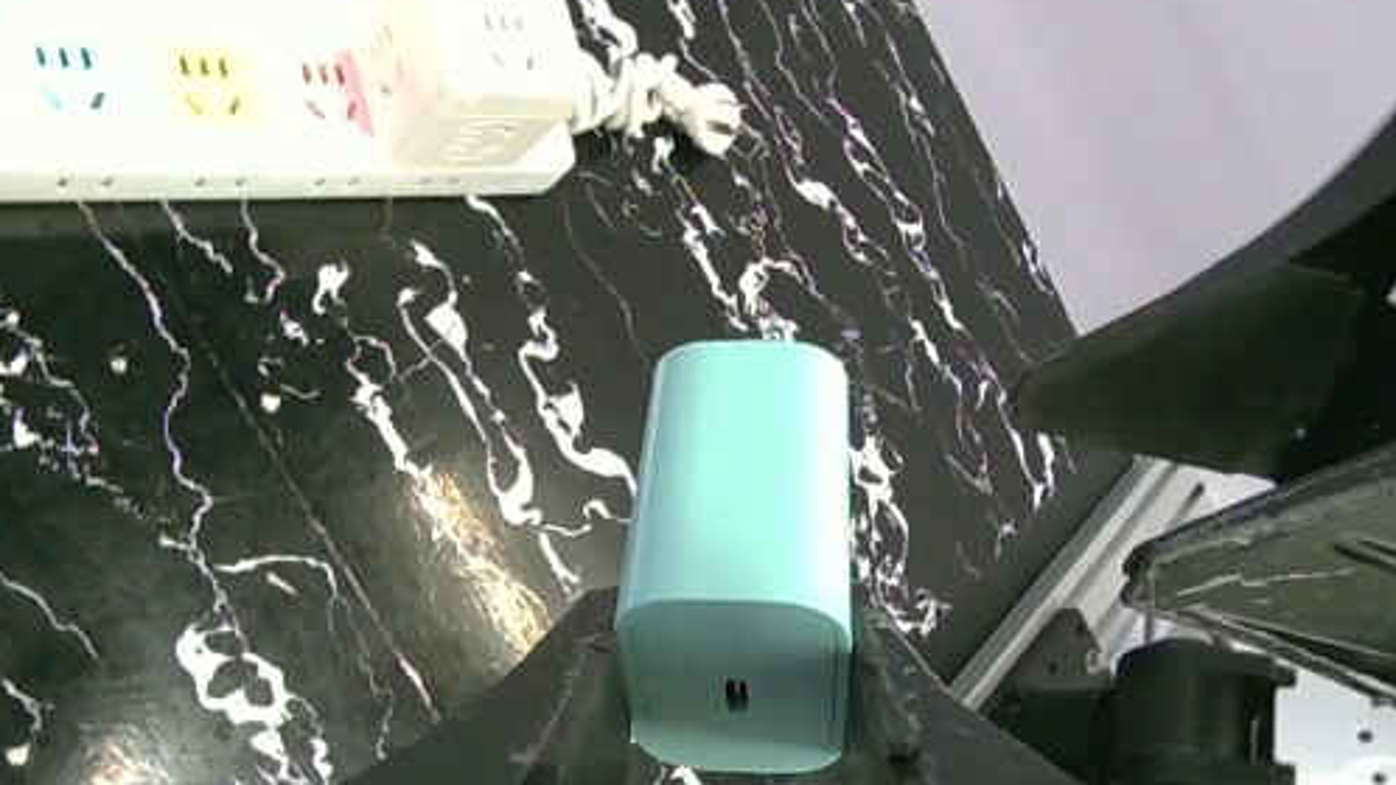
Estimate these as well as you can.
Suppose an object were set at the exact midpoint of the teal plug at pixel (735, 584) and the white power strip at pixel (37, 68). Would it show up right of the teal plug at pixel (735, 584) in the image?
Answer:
no
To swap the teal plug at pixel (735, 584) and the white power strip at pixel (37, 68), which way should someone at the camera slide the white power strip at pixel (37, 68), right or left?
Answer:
right
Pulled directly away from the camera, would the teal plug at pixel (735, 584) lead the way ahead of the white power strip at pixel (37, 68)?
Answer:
no
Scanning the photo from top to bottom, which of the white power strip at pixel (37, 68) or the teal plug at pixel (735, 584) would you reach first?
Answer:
the white power strip
